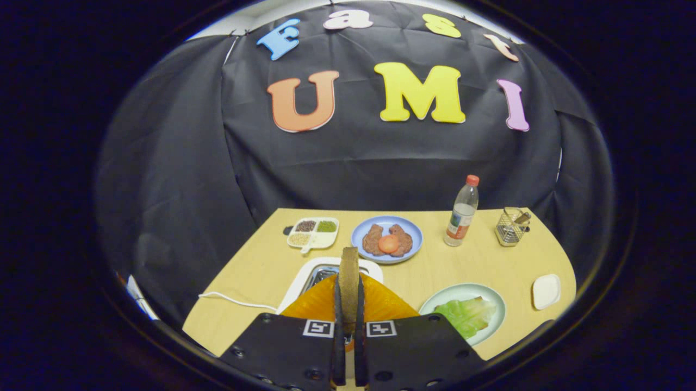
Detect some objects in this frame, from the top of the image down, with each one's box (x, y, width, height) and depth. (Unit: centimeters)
yellow letter: [374, 62, 91, 61]; 49.7 cm
clear plastic bottle: [444, 175, 35, 72]; 38.0 cm
blue plate: [351, 216, 72, 48]; 57.8 cm
white divided tray: [287, 217, 52, 37]; 51.5 cm
brown meat patty: [363, 224, 22, 32]; 49.2 cm
brown meat patty: [389, 224, 24, 33]; 48.1 cm
red tomato slice: [378, 235, 21, 19]; 46.4 cm
small white dish: [276, 257, 107, 57]; 22.7 cm

